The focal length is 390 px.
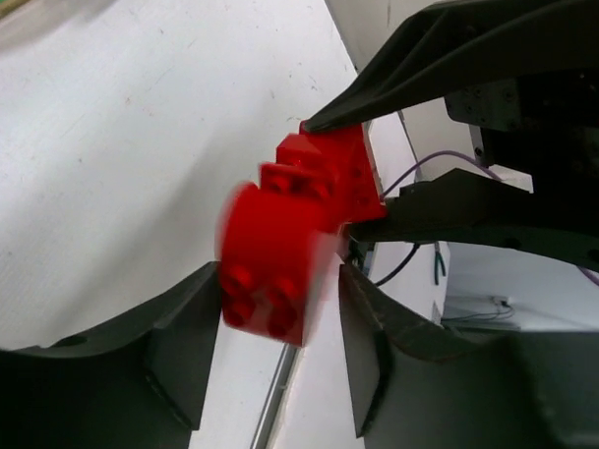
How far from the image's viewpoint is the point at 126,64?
0.994ft

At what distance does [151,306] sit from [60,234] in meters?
0.20

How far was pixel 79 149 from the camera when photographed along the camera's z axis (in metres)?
0.27

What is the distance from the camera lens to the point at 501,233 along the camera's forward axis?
0.590 feet

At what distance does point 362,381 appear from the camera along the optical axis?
0.09m

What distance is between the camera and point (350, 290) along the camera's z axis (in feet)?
0.38

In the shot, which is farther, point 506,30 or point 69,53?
point 69,53

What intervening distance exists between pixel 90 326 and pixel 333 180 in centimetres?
21.7

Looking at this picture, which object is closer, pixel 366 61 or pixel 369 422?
pixel 369 422

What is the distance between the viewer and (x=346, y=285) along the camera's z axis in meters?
0.12

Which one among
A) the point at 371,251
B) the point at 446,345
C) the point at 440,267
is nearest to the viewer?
the point at 446,345

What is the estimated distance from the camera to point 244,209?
0.440 ft

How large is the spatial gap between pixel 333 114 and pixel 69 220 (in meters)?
0.20

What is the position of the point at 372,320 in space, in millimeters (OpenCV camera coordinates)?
(17, 22, 88)

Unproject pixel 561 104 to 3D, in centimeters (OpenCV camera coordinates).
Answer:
(10.5, -4.8, 15.6)

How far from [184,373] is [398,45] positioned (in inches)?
6.43

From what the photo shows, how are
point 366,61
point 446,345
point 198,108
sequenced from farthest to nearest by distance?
1. point 366,61
2. point 198,108
3. point 446,345

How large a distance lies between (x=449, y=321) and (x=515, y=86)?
3.04 metres

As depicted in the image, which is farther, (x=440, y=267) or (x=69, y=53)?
(x=440, y=267)

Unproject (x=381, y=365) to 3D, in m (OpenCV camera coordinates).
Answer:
(0.015, 0.027, 0.072)

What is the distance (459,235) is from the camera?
0.627ft

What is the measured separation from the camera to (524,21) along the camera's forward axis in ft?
0.41
